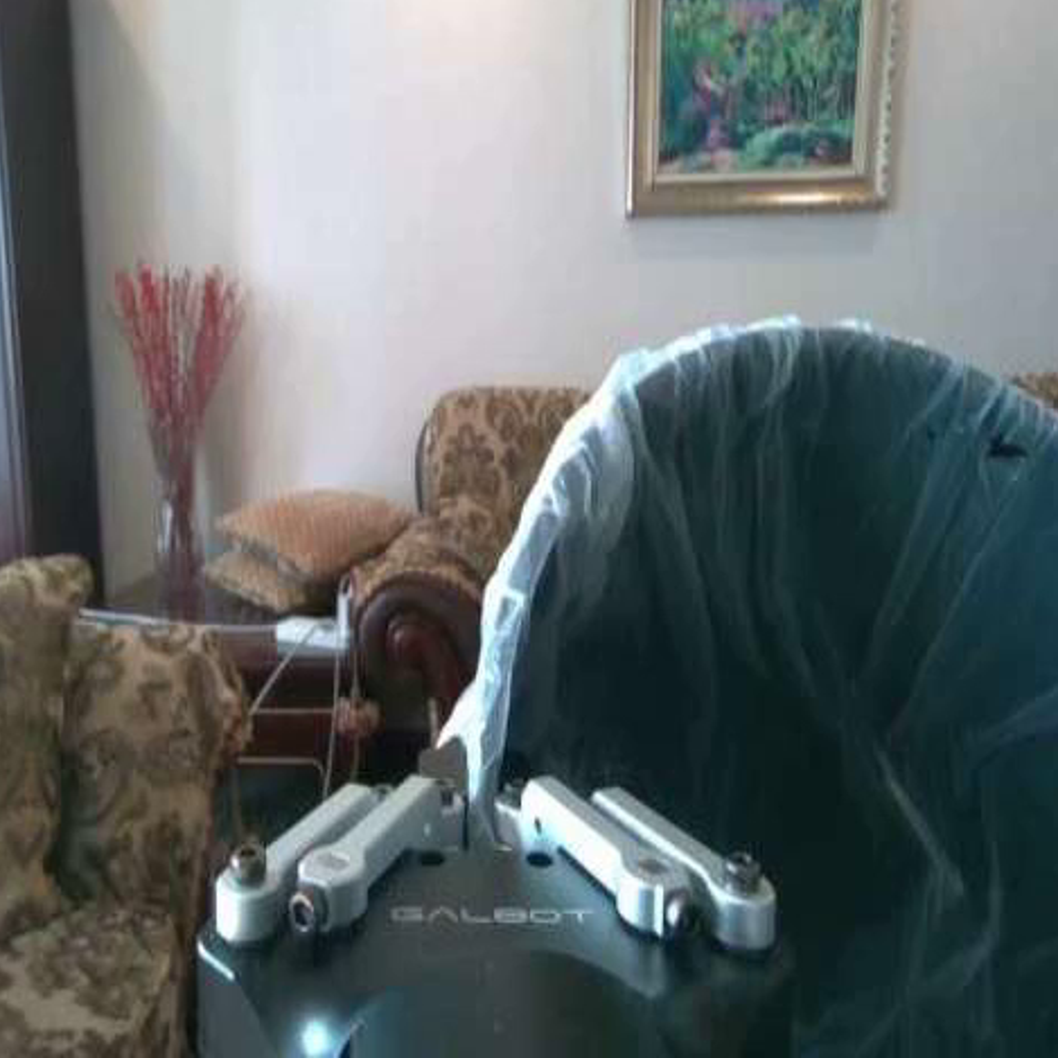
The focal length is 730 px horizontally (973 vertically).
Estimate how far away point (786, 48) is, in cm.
227.0
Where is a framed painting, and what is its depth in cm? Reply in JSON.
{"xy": [761, 71], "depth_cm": 228.5}
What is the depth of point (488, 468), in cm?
213.5
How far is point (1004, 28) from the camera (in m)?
2.243
